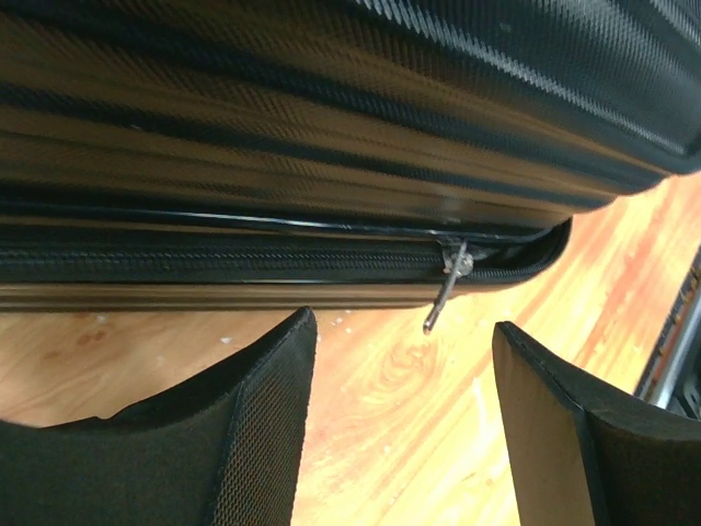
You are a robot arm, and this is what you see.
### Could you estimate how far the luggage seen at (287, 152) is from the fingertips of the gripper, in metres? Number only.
0.070

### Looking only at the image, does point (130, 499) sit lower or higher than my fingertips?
lower

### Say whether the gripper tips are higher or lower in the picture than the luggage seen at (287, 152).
lower

